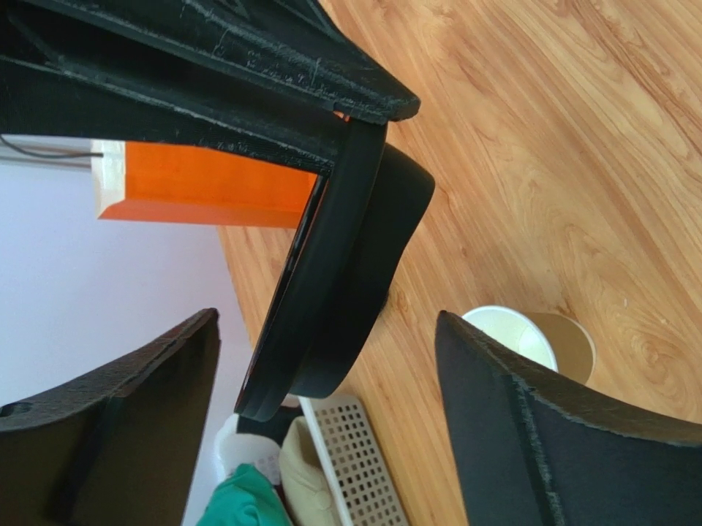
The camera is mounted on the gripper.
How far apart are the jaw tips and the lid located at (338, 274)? The lid located at (338, 274) is 6 cm away.
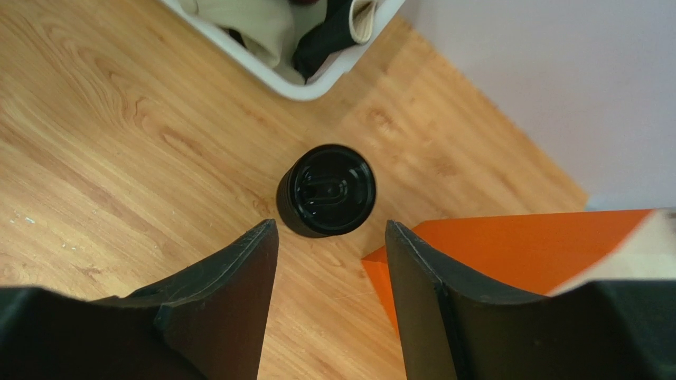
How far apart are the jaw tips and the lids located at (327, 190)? The lids located at (327, 190) is 20 cm away.
